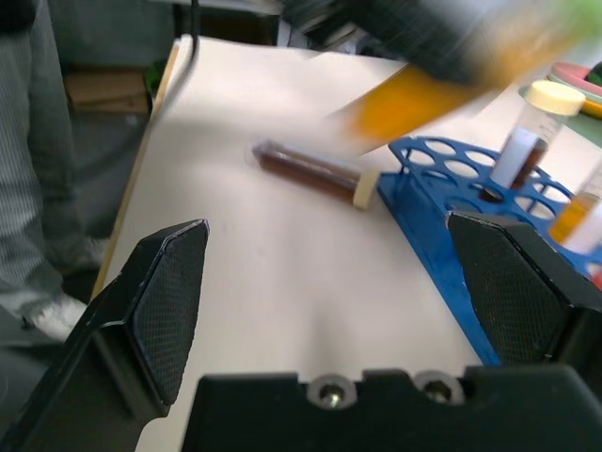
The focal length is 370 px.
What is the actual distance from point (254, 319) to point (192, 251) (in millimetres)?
123

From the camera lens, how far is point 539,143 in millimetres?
257

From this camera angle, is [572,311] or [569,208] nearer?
[572,311]

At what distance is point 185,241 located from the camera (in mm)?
87

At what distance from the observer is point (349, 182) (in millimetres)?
297

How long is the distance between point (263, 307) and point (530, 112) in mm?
216

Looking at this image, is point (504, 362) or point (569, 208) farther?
point (569, 208)

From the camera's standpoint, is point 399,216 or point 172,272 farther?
point 399,216

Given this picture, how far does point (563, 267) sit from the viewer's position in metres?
0.07

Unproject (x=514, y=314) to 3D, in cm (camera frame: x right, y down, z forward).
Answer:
(4.3, 1.8, 7.3)

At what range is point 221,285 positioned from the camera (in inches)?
8.66

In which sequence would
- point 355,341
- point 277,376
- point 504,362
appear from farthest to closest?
point 355,341 > point 504,362 > point 277,376

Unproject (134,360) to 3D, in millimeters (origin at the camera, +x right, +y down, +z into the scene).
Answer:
(-28, 23, 63)

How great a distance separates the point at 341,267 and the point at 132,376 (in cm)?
19.1

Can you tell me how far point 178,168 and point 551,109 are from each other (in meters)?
0.28

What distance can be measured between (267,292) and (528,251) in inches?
6.50

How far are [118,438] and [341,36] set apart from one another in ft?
0.51

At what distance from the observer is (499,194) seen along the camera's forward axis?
0.889 feet

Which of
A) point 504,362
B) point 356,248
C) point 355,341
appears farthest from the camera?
point 356,248

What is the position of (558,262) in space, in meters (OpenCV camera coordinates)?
(0.049, 0.007, 0.069)

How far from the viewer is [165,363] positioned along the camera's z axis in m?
0.07

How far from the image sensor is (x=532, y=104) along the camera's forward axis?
24.2 centimetres

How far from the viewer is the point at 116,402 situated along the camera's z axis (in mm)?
62
